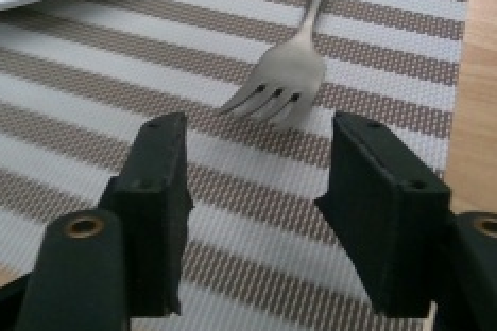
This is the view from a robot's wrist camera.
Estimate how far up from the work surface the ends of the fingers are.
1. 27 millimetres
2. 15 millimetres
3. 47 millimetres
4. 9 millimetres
1. 27 millimetres
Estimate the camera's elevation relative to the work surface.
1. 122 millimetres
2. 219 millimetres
1. 122 millimetres
